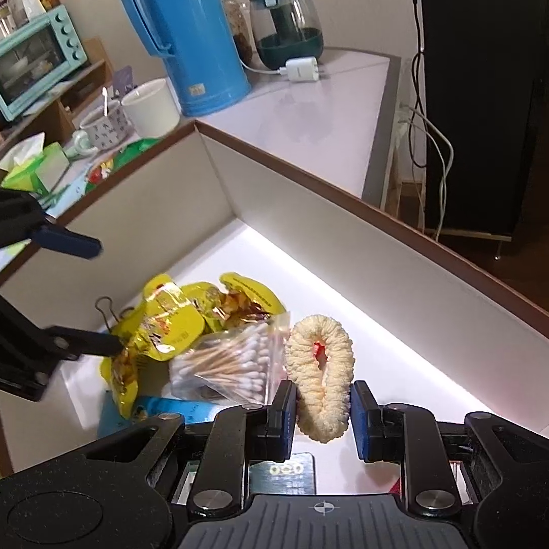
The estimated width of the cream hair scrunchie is 2 cm.
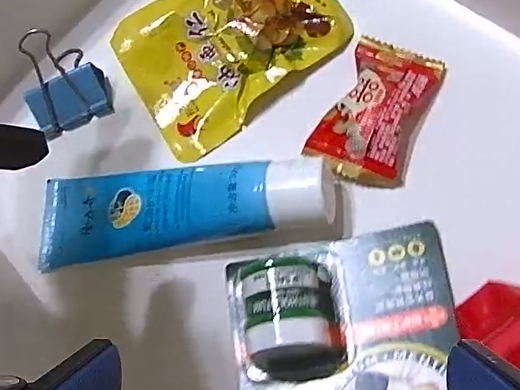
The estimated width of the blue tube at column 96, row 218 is 3 cm.
